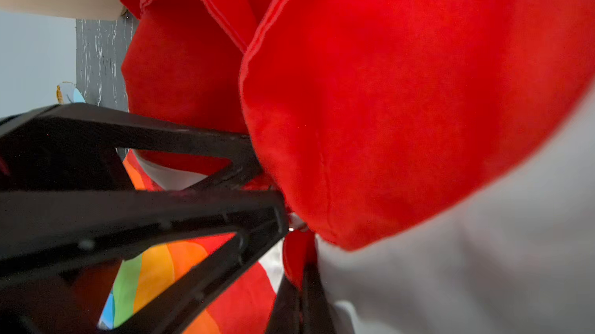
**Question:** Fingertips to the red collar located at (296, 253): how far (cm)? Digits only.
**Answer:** 1.2

